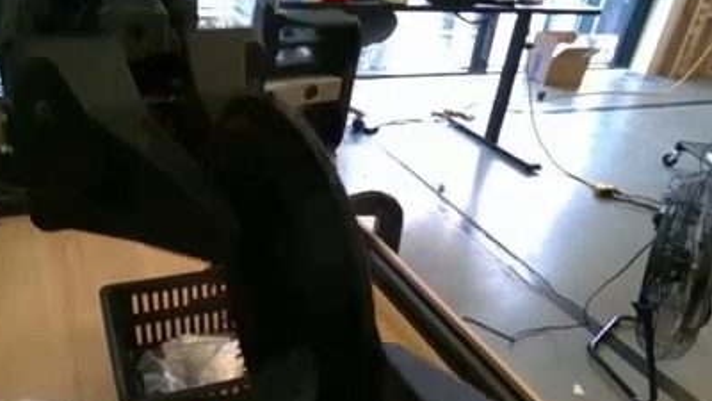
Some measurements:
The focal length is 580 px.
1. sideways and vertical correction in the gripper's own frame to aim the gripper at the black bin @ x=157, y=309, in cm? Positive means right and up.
-10.9, -11.5
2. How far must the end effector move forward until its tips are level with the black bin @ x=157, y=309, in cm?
26.9
